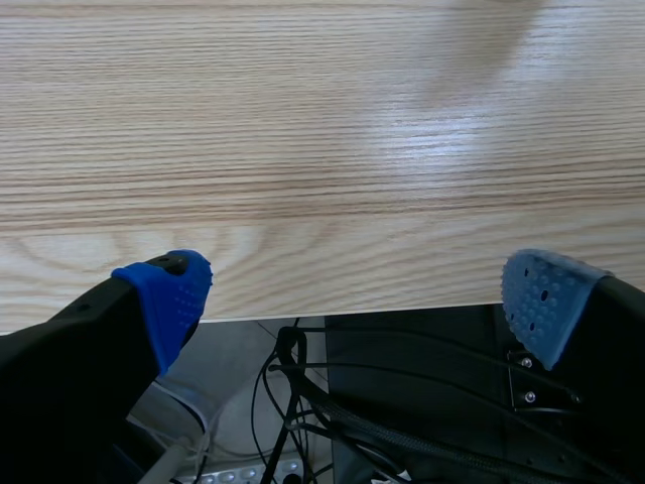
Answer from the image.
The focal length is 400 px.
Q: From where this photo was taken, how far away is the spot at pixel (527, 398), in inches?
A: 13.8 in
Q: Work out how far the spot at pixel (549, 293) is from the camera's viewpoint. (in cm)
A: 9.3 cm
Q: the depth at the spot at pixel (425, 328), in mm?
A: 372 mm
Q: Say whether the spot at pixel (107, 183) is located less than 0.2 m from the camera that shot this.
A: Yes
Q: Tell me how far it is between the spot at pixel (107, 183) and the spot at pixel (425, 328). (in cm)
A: 30.2 cm
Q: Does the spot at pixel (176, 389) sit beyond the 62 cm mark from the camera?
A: Yes
